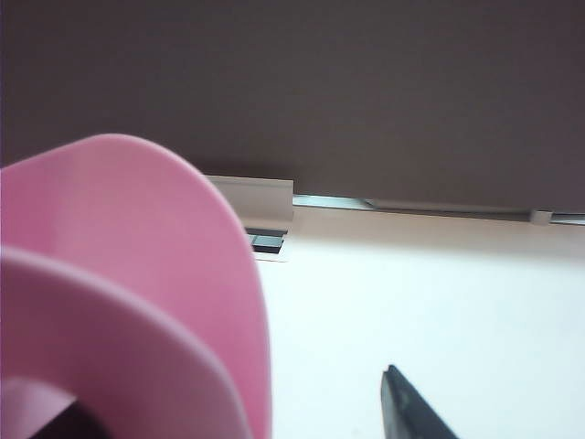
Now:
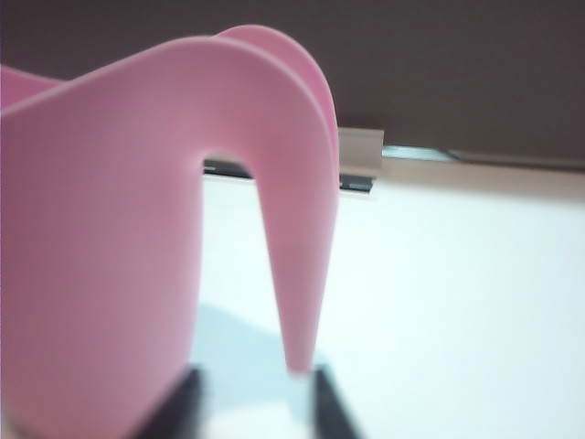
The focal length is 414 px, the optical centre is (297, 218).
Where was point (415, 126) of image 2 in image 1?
[324, 174]
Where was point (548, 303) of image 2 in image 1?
[471, 390]
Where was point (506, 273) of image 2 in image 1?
[424, 351]
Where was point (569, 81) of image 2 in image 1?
[472, 129]
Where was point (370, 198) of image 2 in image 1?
[278, 260]
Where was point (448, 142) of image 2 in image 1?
[359, 190]
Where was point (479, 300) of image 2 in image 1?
hidden
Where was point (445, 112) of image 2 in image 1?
[354, 159]
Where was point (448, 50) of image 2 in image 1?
[351, 98]
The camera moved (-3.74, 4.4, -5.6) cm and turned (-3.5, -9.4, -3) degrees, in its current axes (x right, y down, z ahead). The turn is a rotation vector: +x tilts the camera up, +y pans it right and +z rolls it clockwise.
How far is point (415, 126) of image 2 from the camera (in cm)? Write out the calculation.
Match in image 1: (324, 174)
Lens distortion: small
With the camera's turn undone = (324, 174) rotated by (3.5, 9.4, 3) degrees = (397, 150)
Parallax in y = 150 - 126 = 24 px
Pixels from centre = 150 - 218 = -68 px
Depth = (focal length · move down - pixels from centre · move ahead) / parallax = (414 · 4.4 - (-68) · (-5.6)) / 24 = (1821.6 - 380.8) / 24 = 1440.8 / 24 = 60.0 cm
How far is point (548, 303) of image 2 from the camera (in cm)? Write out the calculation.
Match in image 1: (471, 390)
Lens distortion: small
With the camera's turn undone = (471, 390) rotated by (3.5, 9.4, 3) degrees = (542, 385)
Parallax in y = 385 - 303 = 82 px
Pixels from centre = 385 - 218 = 167 px
Depth = (focal length · move down - pixels from centre · move ahead) / parallax = (414 · 4.4 - 167 · (-5.6)) / 82 = (1821.6 - (-935.2)) / 82 = 2756.8 / 82 = 33.6 cm
